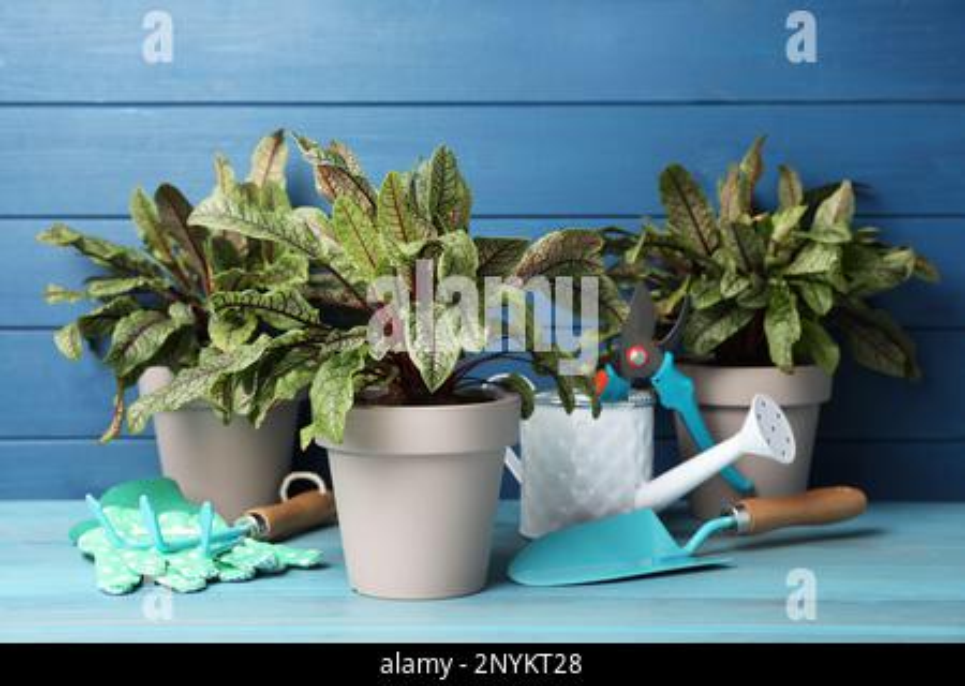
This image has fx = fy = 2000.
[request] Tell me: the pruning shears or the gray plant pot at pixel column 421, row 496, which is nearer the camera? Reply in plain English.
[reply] Of the gray plant pot at pixel column 421, row 496 and the pruning shears, the one nearer the lens is the gray plant pot.
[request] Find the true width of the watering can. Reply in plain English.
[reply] Width-wise, the watering can comes in at 0.18 metres.
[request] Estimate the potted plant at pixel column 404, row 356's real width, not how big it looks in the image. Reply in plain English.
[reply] The potted plant at pixel column 404, row 356 is approximately 0.34 metres in width.
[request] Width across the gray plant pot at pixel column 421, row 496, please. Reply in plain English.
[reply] The real width of the gray plant pot at pixel column 421, row 496 is roughly 0.14 metres.
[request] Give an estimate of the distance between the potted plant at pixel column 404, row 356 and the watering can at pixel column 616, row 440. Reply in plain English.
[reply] As the crow flies, the potted plant at pixel column 404, row 356 to the watering can at pixel column 616, row 440 is 0.25 metres.
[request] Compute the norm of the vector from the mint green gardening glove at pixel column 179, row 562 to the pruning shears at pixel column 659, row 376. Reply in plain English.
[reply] Between the mint green gardening glove at pixel column 179, row 562 and the pruning shears at pixel column 659, row 376, the distance is 0.42 metres.
